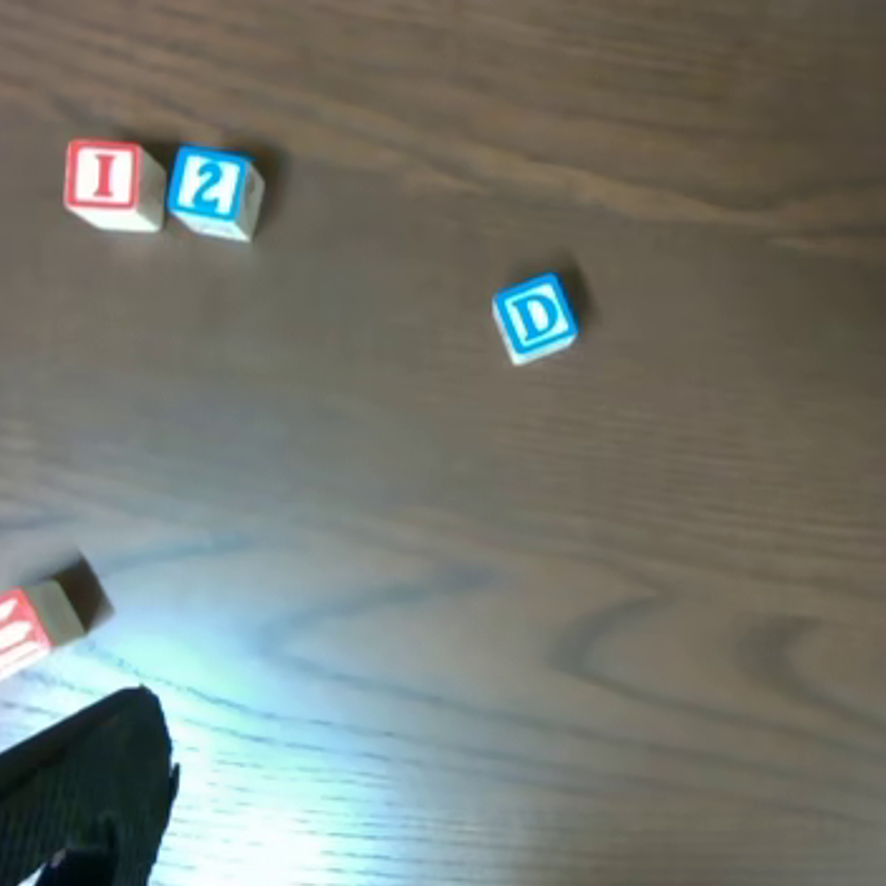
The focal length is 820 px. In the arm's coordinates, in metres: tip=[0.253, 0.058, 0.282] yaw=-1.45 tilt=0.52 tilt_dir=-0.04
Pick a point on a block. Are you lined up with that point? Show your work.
Block: pixel (112, 172)
Going straight down, the gripper lands at: (503, 575)
Offset right in the image ≈ -0.170 m
Offset up in the image ≈ 0.174 m
Image right, in the arm's axes = (cos(yaw), sin(yaw)) = (cos(-1.45), sin(-1.45)) = (0.121, -0.993)
Image up, in the arm's axes = (-sin(yaw), cos(yaw)) = (0.993, 0.121)
Move = offset right × image right + offset up × image up = -0.170 × (0.121, -0.993) + 0.174 × (0.993, 0.121) = (0.152, 0.190) m
Target = tip + move = (0.253, 0.058) + (0.152, 0.190) = (0.405, 0.248) m
Length of the move = √(0.152² + 0.190²) = 0.243 m
Lined up (within 0.02 m)? 0.243 ≥ 0.02, so no
